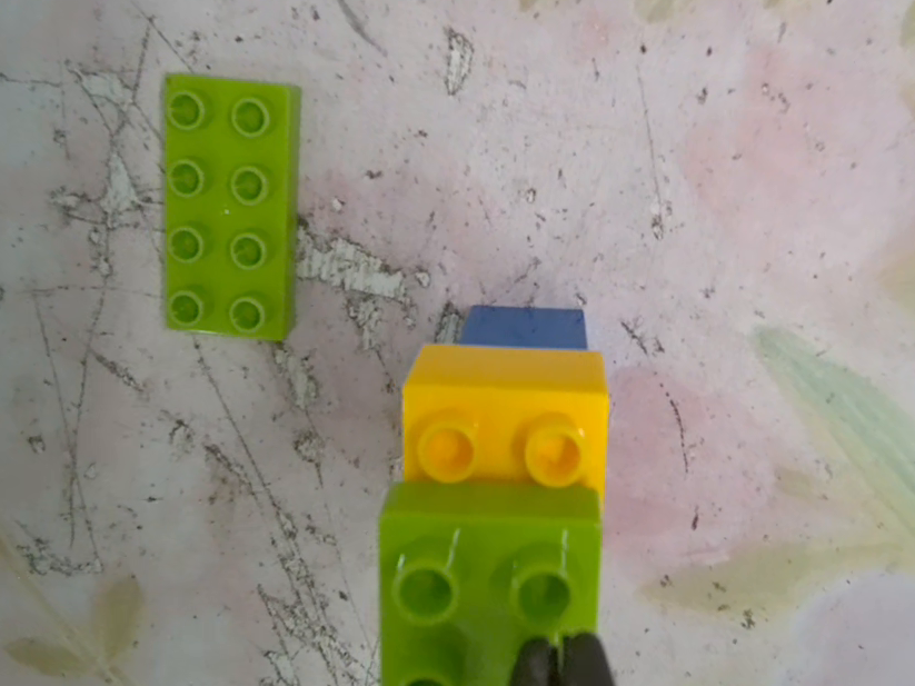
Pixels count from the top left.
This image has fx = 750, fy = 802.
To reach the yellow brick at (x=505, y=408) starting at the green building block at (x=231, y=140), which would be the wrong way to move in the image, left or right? left
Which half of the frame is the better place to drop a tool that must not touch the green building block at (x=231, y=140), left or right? right
